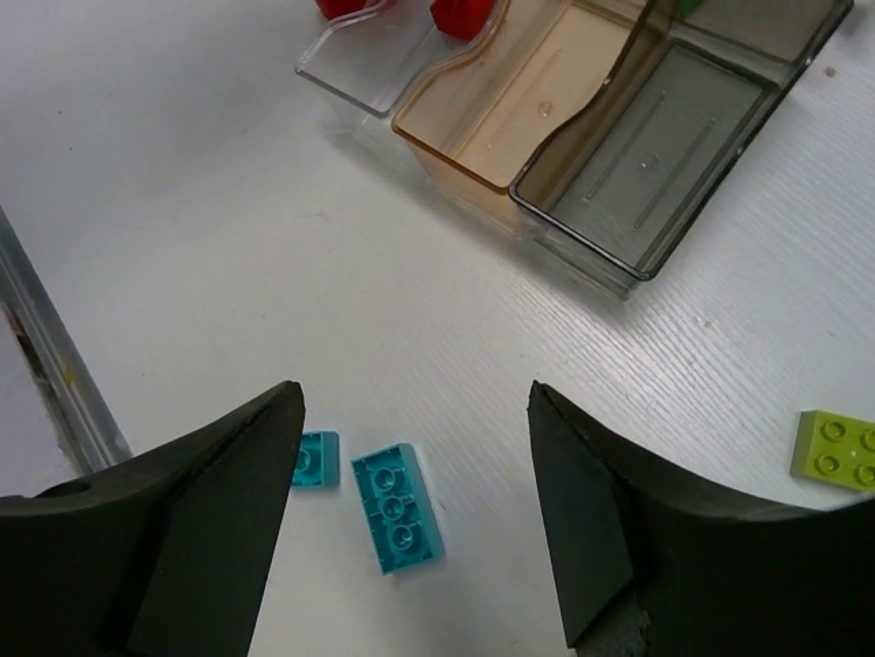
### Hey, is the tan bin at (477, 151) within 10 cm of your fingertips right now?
No

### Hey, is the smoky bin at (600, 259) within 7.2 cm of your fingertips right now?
No

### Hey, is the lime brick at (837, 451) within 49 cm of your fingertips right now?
Yes

